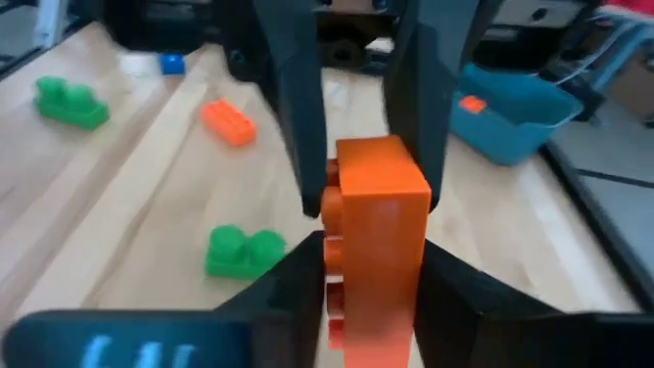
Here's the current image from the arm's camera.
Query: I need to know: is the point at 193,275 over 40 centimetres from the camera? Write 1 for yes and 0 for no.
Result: 0
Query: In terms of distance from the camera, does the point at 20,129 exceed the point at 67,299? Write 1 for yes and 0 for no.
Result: 1
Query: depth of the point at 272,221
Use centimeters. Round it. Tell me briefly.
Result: Approximately 32 centimetres.
